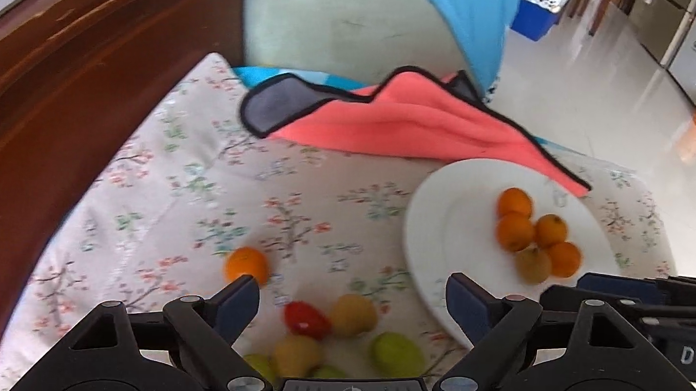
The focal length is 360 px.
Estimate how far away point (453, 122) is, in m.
0.338
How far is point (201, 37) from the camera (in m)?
0.325
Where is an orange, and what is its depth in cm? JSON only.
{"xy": [513, 228], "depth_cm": 26.1}
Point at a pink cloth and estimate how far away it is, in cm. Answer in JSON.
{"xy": [411, 118], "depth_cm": 33.0}
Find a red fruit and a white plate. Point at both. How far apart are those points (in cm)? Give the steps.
Red fruit: pixel (302, 318), depth: about 20.7 cm
White plate: pixel (451, 213), depth: about 28.9 cm
Offset across the image: about 12.5 cm
Depth offset = 28.9 - 20.7 = 8.2 cm
Distance = sqrt(offset across the image^2 + depth offset^2) = sqrt(12.5^2 + 8.2^2) = 14.9 cm
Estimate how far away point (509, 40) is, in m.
1.428
